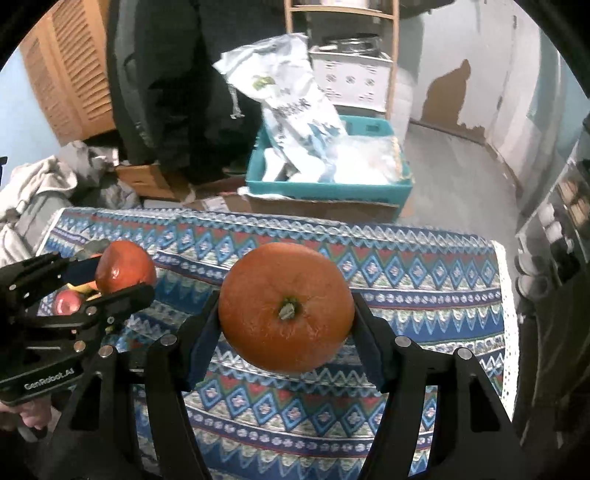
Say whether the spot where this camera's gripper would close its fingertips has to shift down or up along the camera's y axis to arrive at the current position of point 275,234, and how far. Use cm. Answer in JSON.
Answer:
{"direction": "up", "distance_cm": 4.3}

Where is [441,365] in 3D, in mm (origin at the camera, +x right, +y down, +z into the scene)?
(59, 48, 61)

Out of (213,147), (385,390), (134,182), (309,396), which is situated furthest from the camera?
(134,182)

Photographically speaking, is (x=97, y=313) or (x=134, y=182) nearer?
(x=97, y=313)

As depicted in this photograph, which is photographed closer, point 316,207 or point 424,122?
point 316,207

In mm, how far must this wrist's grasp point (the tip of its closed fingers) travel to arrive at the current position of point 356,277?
198

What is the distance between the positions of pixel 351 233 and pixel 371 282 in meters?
0.075

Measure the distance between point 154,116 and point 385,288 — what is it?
1.937ft

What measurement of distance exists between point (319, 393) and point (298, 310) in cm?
21.5

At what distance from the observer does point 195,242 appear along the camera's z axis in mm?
339

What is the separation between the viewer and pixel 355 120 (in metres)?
0.544

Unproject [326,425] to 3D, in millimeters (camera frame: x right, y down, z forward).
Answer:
(48, 222, 200)

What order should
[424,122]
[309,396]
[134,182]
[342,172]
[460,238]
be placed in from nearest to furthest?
[309,396] < [460,238] < [342,172] < [134,182] < [424,122]

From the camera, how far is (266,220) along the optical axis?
0.349 metres

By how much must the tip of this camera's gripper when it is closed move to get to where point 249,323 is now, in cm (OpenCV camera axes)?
(-1.6, -0.2, -4.1)

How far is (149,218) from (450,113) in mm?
1692

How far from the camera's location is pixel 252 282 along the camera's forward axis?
9.4 centimetres

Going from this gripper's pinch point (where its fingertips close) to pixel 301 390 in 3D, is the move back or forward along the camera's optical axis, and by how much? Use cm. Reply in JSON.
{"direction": "forward", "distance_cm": 10.3}

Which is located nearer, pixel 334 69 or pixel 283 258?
pixel 283 258

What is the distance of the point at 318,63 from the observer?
46.2 cm

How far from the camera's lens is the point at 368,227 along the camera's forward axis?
0.321 meters

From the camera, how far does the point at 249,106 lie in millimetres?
460

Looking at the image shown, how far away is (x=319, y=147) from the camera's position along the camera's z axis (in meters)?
0.458

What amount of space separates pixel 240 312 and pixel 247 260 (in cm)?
2.5

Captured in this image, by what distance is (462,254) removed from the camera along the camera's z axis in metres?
0.277

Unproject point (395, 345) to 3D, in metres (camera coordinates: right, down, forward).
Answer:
(0.041, 0.040, 0.071)
